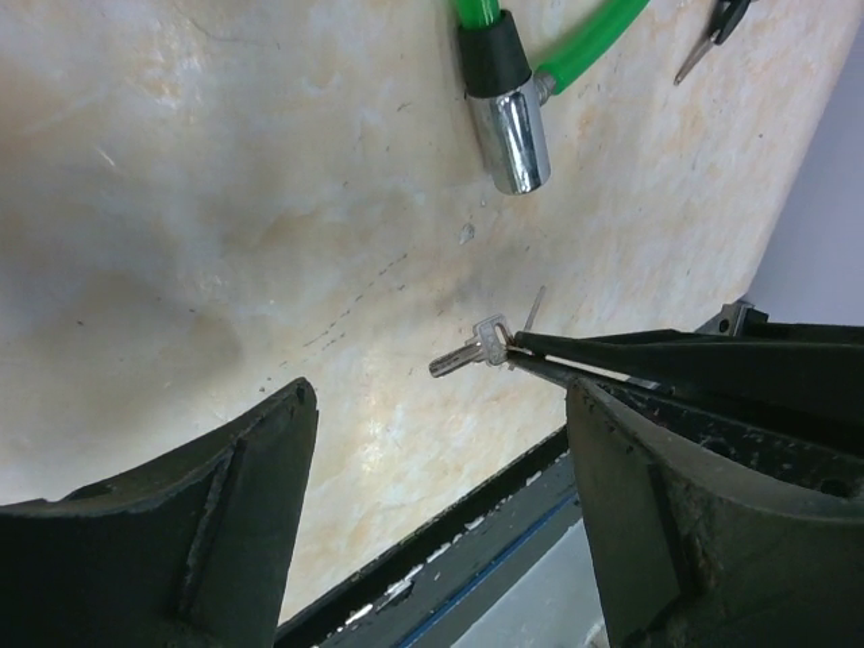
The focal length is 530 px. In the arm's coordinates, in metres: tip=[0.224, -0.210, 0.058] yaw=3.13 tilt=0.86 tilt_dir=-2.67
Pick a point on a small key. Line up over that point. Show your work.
Small key: pixel (488, 347)
Going straight down, the gripper lands at: (338, 330)
Gap right in the image: about 0.049 m
Gap up in the image: about -0.016 m
Image right, in the arm's axes = (cos(yaw), sin(yaw)) = (cos(3.13), sin(3.13)) = (-1.000, 0.012)
Image up, in the arm's axes = (-sin(yaw), cos(yaw)) = (-0.012, -1.000)
Move = gap right * image right + gap up * image up = 0.049 * (-1.000, 0.012) + (-0.016) * (-0.012, -1.000) = (-0.049, 0.017) m
Goal = tip + move = (0.224, -0.210) + (-0.049, 0.017) = (0.175, -0.193) m
Distance to move = sqrt((-0.049)^2 + 0.017^2) = 0.052 m
Lined up before the move (within 0.02 m)? 0.052 >= 0.02, so no
